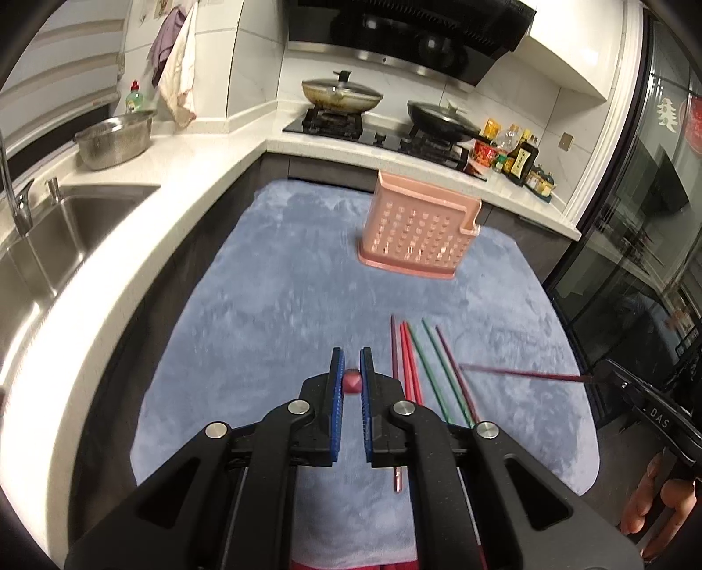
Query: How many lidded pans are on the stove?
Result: There are two lidded pans on the stove.
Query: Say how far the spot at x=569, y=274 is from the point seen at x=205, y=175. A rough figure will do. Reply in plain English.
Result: The Euclidean distance from the spot at x=569, y=274 to the point seen at x=205, y=175 measures 147 cm.
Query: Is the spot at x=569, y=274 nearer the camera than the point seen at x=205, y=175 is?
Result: no
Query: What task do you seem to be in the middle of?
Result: It looks like the loose chopsticks are being picked up, probably to go into the pink holder.
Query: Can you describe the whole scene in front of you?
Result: I'm in a kitchen, looking over a mottled blue-grey surface with a pink perforated holder and several loose chopsticks on it. Behind it, a pale counter runs around the room with a sink on the left and a stove with two lidded pans under a dark range hood. On the right, a hand is holding another black gripper with a stick in its jaws.
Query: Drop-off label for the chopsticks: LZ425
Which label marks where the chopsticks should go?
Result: Label LZ425.
